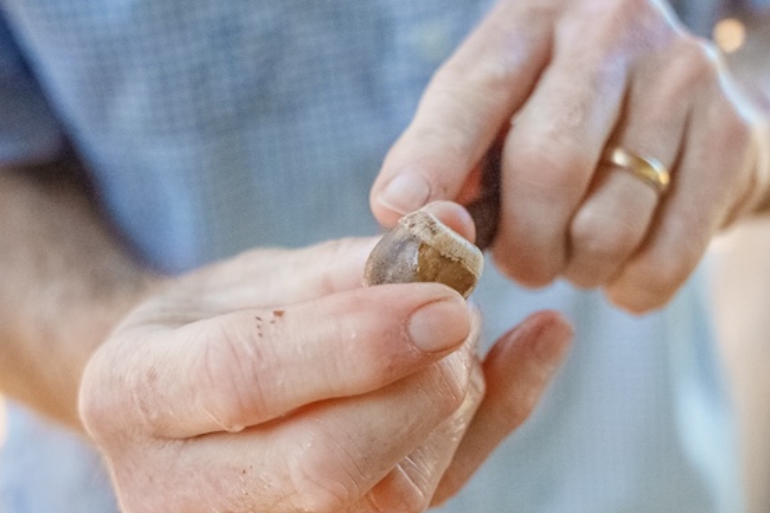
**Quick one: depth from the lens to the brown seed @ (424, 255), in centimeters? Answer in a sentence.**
Seen from the camera, the brown seed @ (424, 255) lies at a depth of 38.1 cm.

